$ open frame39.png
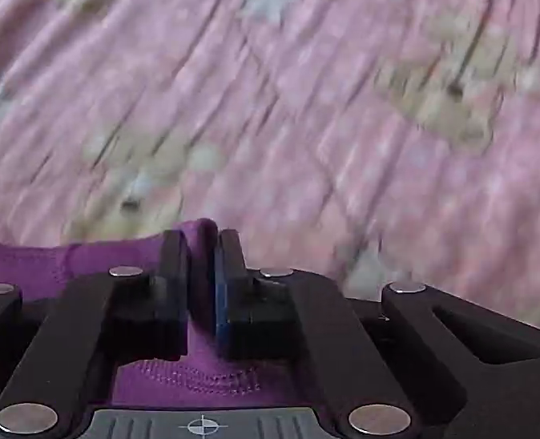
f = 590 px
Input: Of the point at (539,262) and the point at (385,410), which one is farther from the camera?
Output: the point at (539,262)
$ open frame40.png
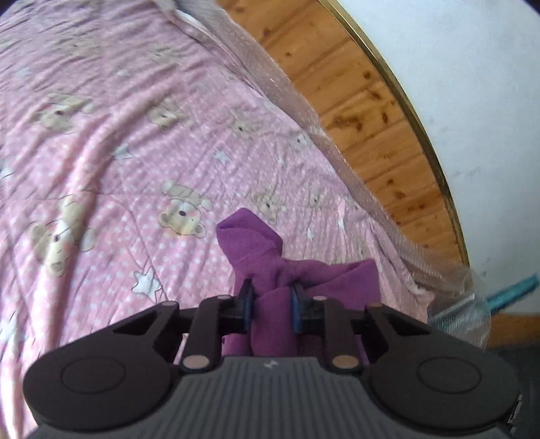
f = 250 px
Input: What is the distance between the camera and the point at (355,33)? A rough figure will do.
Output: Roughly 31 cm.
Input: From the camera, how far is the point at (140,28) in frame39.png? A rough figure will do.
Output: About 25 cm.
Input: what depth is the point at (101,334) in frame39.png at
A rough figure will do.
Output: The depth is 8 cm.
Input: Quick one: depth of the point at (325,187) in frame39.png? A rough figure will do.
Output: Its depth is about 22 cm.
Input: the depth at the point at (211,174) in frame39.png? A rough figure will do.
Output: Depth: 22 cm.
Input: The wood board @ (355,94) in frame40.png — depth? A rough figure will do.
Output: 39 cm.
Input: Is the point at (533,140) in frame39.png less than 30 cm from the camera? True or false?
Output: true
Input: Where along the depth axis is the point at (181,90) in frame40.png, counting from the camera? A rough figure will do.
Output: Roughly 28 cm.
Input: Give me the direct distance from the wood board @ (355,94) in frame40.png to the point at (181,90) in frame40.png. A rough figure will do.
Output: It's about 30 cm.
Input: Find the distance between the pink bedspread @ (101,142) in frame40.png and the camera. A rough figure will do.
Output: The camera is 18 cm from the pink bedspread @ (101,142) in frame40.png.
